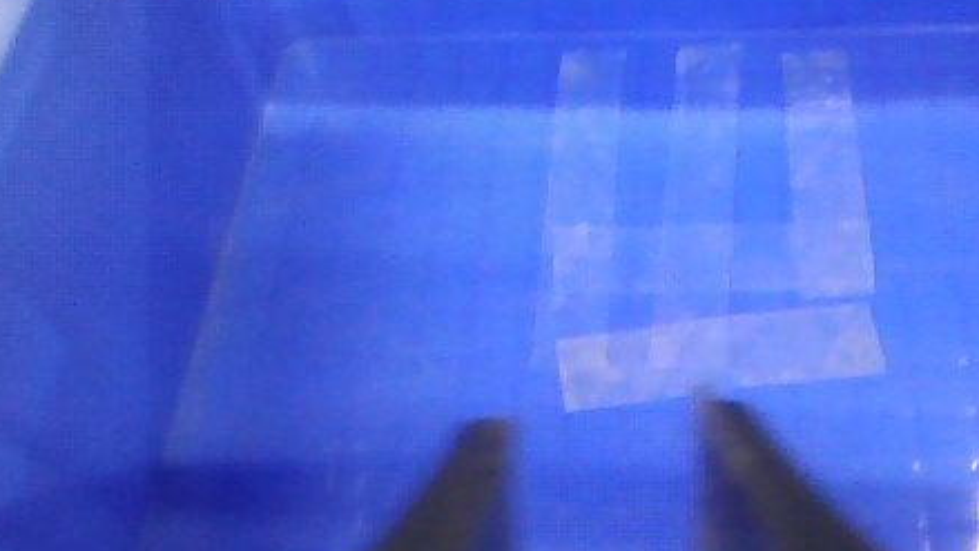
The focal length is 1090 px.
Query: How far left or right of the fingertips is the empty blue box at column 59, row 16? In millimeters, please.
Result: I'd say 170 mm left.
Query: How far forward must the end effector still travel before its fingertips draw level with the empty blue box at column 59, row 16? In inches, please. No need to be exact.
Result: Estimated 10 in.
